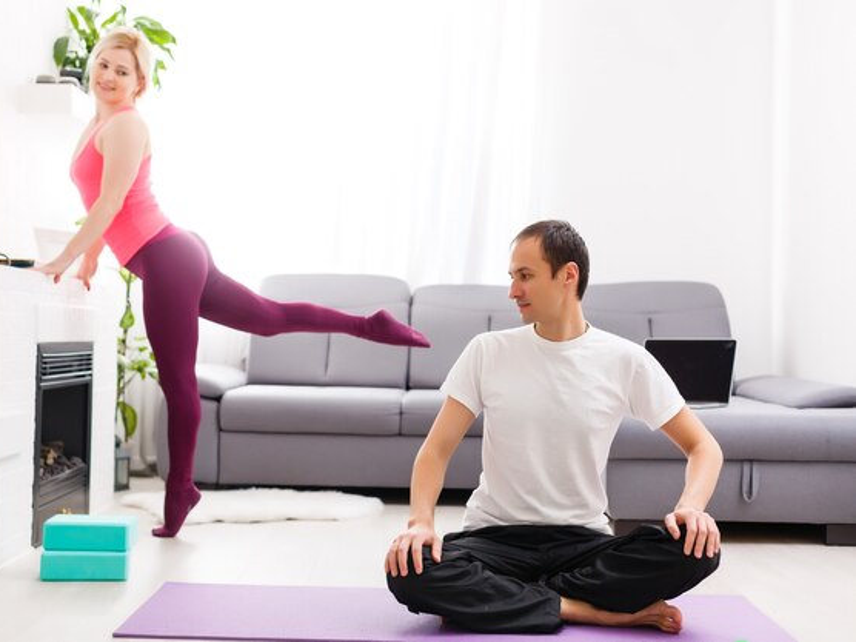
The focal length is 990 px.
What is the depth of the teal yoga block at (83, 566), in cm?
270.1
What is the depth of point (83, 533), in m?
2.736
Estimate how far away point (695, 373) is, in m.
3.736
